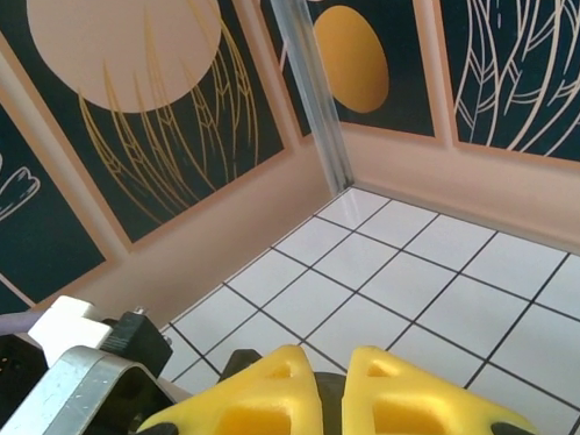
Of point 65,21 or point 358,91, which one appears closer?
point 65,21

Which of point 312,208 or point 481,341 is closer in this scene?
point 481,341

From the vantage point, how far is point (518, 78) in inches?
20.73

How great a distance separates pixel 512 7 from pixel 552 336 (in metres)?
0.37

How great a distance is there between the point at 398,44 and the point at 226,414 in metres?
0.66

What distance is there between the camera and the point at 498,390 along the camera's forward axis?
452 millimetres

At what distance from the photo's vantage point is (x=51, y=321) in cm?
15.6

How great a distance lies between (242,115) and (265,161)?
0.09 m

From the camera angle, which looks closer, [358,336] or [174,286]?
[358,336]

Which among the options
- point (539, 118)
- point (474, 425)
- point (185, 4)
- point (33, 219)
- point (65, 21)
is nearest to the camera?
point (474, 425)

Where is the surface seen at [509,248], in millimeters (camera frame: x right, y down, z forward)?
(298, 42, 603)

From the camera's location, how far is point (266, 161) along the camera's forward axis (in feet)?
2.69

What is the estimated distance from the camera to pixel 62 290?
66.9cm

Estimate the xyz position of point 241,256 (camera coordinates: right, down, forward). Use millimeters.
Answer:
(-83, 67, 804)

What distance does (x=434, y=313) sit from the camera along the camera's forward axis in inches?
21.92

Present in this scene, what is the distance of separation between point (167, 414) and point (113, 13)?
659 millimetres

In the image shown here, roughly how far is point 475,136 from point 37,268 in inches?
24.71

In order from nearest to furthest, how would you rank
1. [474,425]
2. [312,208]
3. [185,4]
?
1. [474,425]
2. [185,4]
3. [312,208]

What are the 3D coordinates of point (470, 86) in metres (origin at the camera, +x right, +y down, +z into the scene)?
(0.238, -0.173, 0.586)

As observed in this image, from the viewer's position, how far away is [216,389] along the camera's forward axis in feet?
0.25

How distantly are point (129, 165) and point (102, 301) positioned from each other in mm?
208

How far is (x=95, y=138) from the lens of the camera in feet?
2.11

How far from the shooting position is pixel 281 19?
0.75 metres
